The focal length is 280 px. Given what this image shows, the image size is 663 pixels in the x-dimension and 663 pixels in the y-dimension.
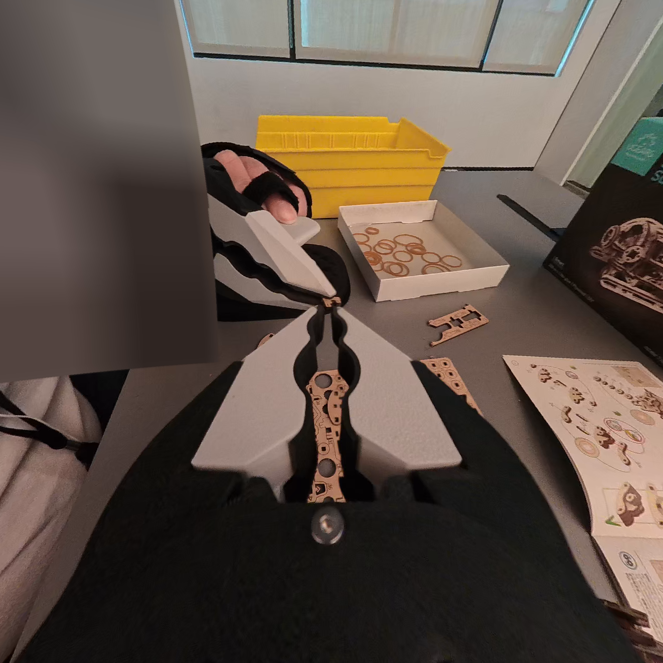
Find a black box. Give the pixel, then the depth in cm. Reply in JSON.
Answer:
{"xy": [617, 269], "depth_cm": 30.8}

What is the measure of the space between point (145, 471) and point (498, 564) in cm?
7.2

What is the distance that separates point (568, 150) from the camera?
8.214ft

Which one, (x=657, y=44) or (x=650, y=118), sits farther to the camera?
(x=657, y=44)

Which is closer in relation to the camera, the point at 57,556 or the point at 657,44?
the point at 57,556

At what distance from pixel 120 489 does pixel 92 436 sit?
0.33 metres

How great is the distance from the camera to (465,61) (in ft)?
7.29

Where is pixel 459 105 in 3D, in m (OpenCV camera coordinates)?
(1.089, -1.928, 2.373)

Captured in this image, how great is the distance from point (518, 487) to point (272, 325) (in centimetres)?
26.4

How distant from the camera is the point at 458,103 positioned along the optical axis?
7.748 ft

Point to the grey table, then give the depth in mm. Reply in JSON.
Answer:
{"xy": [394, 333], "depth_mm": 300}

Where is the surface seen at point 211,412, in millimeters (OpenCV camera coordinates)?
(-33, 22, 77)

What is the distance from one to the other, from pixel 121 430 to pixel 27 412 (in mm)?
94

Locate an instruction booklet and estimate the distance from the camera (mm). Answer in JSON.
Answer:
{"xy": [592, 430], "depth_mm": 219}

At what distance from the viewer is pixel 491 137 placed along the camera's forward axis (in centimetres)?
258.1

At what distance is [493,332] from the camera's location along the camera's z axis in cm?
30.6

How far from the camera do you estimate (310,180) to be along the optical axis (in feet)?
1.35

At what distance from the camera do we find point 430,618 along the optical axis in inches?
1.58

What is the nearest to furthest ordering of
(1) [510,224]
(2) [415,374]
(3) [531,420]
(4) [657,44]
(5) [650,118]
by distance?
1. (2) [415,374]
2. (3) [531,420]
3. (5) [650,118]
4. (1) [510,224]
5. (4) [657,44]

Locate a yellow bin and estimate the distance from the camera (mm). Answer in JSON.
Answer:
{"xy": [351, 172], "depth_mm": 411}

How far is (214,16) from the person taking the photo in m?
1.88
